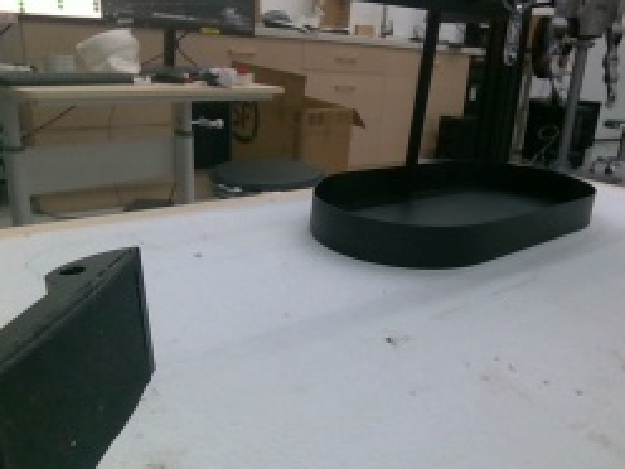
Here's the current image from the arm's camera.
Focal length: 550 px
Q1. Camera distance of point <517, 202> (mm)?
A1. 542

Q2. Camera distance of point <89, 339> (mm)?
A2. 73

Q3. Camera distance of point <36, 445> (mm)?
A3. 61

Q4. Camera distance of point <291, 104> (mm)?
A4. 2332

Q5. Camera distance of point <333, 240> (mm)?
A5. 387

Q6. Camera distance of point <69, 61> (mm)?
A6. 1710

